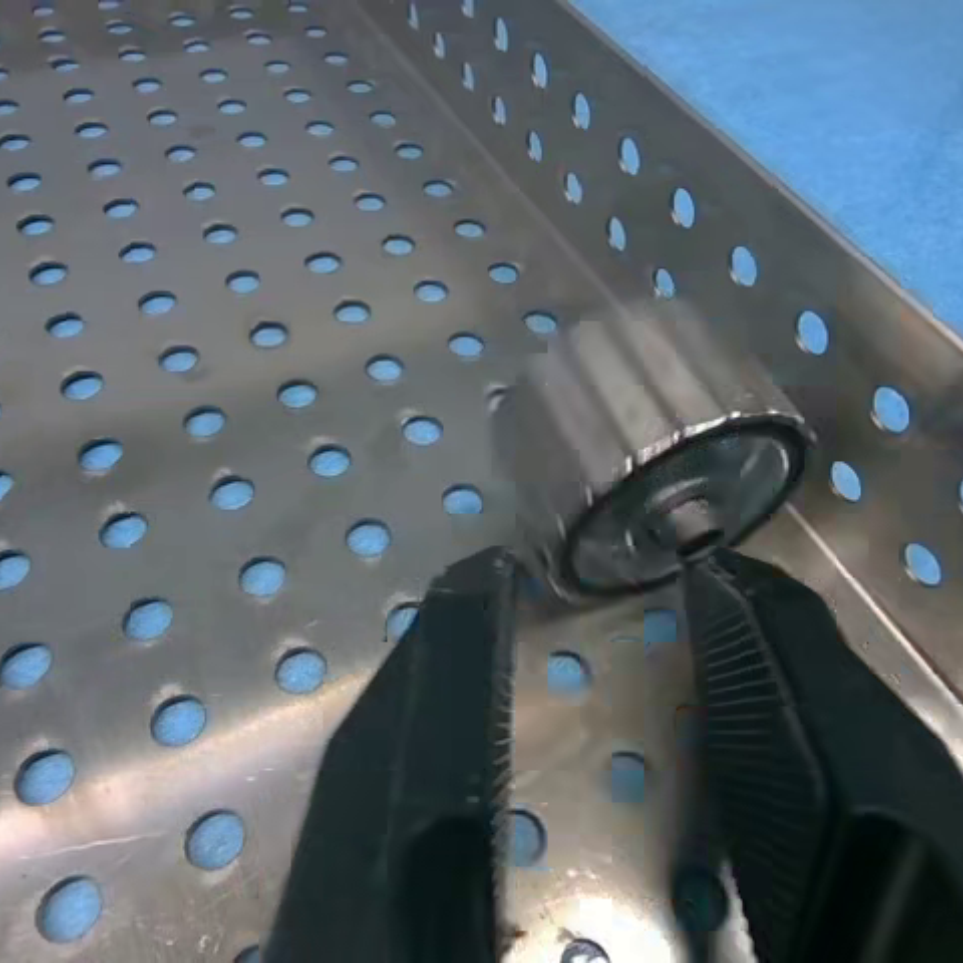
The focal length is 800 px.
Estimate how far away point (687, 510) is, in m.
0.10
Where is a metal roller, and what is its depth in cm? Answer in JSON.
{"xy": [647, 442], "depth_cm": 8.7}
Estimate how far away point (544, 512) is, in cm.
9.3
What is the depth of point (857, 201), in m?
0.17
